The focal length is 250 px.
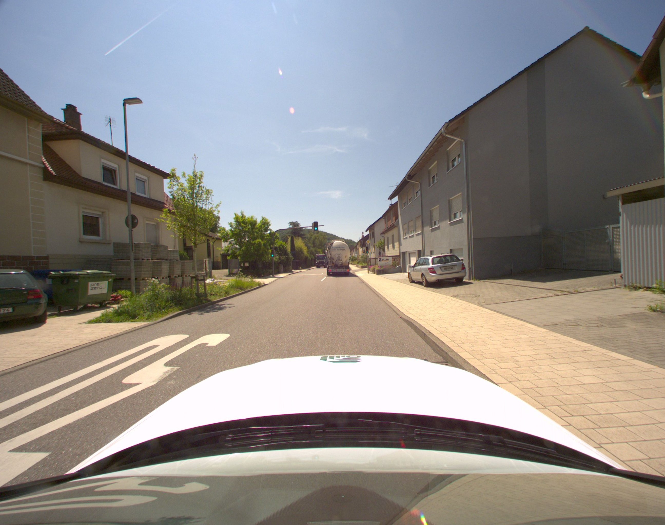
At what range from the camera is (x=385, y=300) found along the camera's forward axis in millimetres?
9319

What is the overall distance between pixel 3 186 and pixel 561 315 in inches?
680

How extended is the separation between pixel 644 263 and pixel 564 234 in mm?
4712

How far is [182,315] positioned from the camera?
7492 millimetres

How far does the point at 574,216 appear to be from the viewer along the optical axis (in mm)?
11296

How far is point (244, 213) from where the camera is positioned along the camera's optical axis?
91.7ft

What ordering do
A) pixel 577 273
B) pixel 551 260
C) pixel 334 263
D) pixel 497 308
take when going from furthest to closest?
pixel 334 263 > pixel 551 260 > pixel 577 273 > pixel 497 308

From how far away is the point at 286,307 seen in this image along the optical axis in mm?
8486

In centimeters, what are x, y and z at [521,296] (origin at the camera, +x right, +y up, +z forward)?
(511, -97, 690)

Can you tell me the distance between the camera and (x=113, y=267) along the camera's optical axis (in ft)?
35.4

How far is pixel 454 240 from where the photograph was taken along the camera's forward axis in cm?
1333

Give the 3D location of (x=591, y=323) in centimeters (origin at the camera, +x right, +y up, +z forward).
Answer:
(455, -111, 446)

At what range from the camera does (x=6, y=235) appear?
894cm

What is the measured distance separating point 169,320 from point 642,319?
10.4m

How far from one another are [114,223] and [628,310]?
771 inches

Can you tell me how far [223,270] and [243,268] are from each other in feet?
23.8

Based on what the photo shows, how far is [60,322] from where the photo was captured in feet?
21.8

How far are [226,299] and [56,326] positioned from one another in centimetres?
498

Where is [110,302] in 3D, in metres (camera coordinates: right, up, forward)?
(-8.46, -1.52, 9.27)

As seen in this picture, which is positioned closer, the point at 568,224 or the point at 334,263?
the point at 568,224

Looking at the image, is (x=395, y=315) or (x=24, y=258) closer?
(x=395, y=315)

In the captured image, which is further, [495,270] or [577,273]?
[495,270]

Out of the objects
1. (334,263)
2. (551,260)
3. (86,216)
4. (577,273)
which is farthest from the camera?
(334,263)
